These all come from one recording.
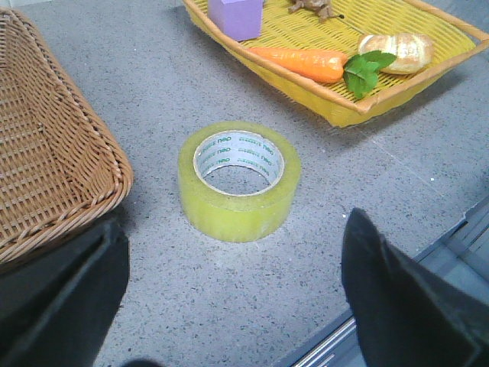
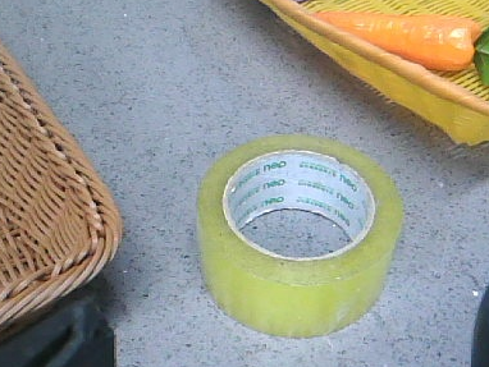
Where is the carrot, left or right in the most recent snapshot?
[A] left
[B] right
[B]
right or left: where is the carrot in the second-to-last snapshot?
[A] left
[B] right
[B]
